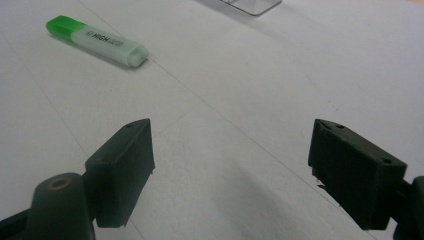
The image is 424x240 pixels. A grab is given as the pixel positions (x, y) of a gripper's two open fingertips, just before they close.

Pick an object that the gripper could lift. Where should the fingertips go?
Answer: [[79, 56], [113, 32]]

